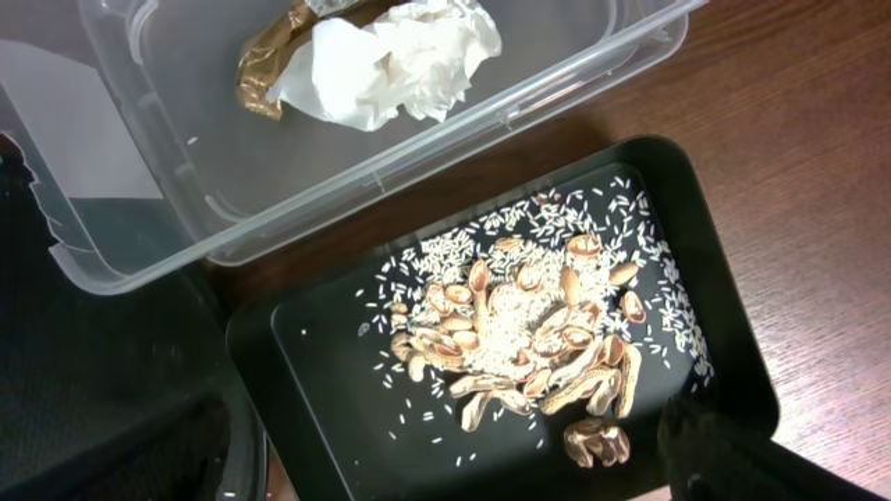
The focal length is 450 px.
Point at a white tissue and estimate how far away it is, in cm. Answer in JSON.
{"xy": [404, 61], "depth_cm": 21.2}
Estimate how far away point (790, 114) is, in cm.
27.2
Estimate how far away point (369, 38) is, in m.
0.20
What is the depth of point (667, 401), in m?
0.28
